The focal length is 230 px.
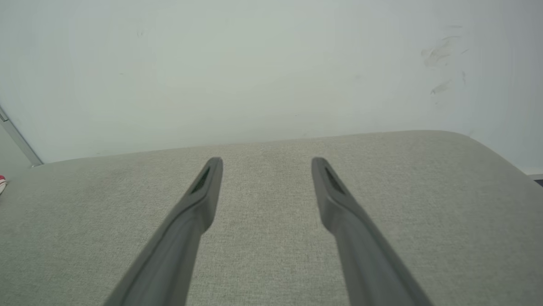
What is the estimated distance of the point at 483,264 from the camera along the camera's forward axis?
0.214 m

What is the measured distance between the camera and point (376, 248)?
0.064m

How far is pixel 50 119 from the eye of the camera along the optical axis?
72.4cm

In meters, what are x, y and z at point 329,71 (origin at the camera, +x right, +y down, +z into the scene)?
(0.146, -0.207, 0.570)

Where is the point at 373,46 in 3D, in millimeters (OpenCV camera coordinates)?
(242, -253, 532)

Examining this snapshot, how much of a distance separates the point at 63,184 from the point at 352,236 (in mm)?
575

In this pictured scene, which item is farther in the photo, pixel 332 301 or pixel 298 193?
pixel 298 193

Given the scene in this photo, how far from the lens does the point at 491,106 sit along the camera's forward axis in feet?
1.885

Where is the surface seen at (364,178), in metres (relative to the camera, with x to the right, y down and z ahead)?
(0.136, 0.037, 0.331)

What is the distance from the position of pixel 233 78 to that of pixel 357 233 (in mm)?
590

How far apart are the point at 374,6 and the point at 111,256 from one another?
2.175ft

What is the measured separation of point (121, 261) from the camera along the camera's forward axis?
255 millimetres

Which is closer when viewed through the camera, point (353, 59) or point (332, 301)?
point (332, 301)

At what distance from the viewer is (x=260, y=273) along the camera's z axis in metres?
0.227

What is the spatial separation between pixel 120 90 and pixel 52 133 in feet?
1.255

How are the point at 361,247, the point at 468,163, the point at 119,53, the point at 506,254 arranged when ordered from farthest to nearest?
the point at 119,53
the point at 468,163
the point at 506,254
the point at 361,247

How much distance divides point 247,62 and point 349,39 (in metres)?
0.253

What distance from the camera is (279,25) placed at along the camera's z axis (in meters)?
0.526

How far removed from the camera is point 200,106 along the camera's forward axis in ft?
2.131

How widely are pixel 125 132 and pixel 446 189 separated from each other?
84.8 cm

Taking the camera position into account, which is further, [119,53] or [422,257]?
[119,53]

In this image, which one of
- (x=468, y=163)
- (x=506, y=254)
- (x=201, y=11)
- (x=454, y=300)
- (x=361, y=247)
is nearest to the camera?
(x=361, y=247)

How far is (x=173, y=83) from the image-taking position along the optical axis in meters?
0.619
